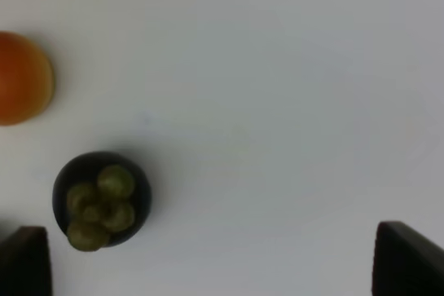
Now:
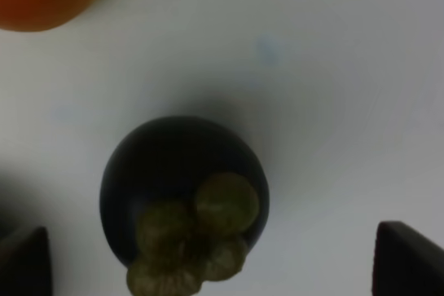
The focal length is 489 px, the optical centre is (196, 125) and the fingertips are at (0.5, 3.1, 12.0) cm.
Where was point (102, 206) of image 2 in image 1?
[53, 205]
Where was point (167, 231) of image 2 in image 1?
[83, 195]
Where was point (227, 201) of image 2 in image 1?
[113, 177]
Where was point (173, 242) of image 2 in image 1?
[88, 204]
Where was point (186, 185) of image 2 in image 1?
[94, 176]
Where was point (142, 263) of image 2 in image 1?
[73, 222]
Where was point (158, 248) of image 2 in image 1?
[80, 206]
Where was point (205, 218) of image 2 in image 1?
[103, 188]
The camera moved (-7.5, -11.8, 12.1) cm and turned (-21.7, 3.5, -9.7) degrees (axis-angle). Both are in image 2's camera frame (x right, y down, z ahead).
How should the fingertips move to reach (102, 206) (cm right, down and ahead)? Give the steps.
In image 1: (53, 205)
Lens distortion: small
Without the rotation = (53, 205) rotated by (21.7, -3.5, 9.7) degrees = (21, -11)
Parallax in y = -11 - 206 = -217 px
Pixels from centre = -11 - 125 = -136 px
Depth = (focal length · move down - pixels from centre · move ahead) / parallax = (489 · (-11.8) - (-136) · 12.1) / (-217) = (-5770.2 - (-1645.6)) / (-217) = -4124.6 / (-217) = 19.0 cm
Right of the camera = (x - centre x) · depth / focal length = (102 - 196) · 19.0 / 489 = -3.7 cm
Down from the camera = (y - centre y) · depth / focal length = (206 - 125) · 19.0 / 489 = 3.1 cm
From the fingertips = (right, down, depth) - fingertips = (-3.7, 3.1, 19.0) - (0.5, 3.1, 12.0) = (-4.2, 0.0, 7.0) cm
Between the fingers? no
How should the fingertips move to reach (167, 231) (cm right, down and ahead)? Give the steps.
In image 1: (83, 195)
Lens distortion: small
Without the rotation = (83, 195) rotated by (21.7, -3.5, 9.7) degrees = (53, -16)
Parallax in y = -16 - 231 = -247 px
Pixels from centre = -16 - 125 = -141 px
Depth = (focal length · move down - pixels from centre · move ahead) / parallax = (489 · (-11.8) - (-141) · 12.1) / (-247) = (-5770.2 - (-1706.1)) / (-247) = -4064.1 / (-247) = 16.5 cm
Right of the camera = (x - centre x) · depth / focal length = (167 - 196) · 16.5 / 489 = -1.0 cm
Down from the camera = (y - centre y) · depth / focal length = (231 - 125) · 16.5 / 489 = 3.6 cm
From the fingertips = (right, down, depth) - fingertips = (-1.0, 3.6, 16.5) - (0.5, 3.1, 12.0) = (-1.5, 0.5, 4.5) cm
Between the fingers? no
